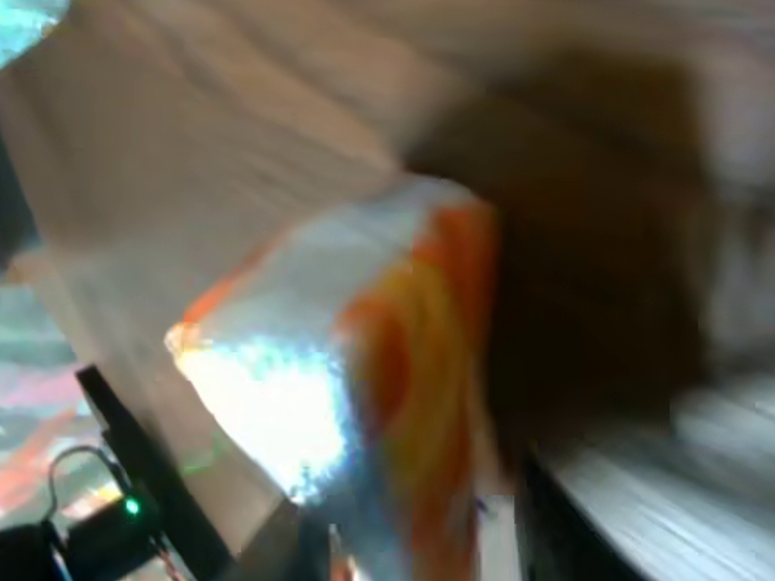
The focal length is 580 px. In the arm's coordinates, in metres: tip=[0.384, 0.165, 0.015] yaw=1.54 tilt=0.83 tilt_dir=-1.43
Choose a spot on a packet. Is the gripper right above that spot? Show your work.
Packet: at (359, 354)
Where the gripper would land: (515, 428)
Gap right in the picture ≈ 0.001 m
Gap up in the picture ≈ 0.037 m
Picture right, in the arm's axes = (cos(yaw), sin(yaw)) = (cos(1.54), sin(1.54)) = (0.031, 1.000)
Picture up, in the arm's axes = (-sin(yaw), cos(yaw)) = (-1.000, 0.031)
Move = gap right × picture right + gap up × picture up = 0.001 × (0.031, 1.000) + 0.037 × (-1.000, 0.031) = (-0.037, 0.002) m
Goal = tip + move = (0.384, 0.165) + (-0.037, 0.002) = (0.347, 0.167) m
Length of the move = √((-0.037)² + 0.002²) = 0.037 m
Lined up (within 0.02 m)? 0.037 ≥ 0.02, so no
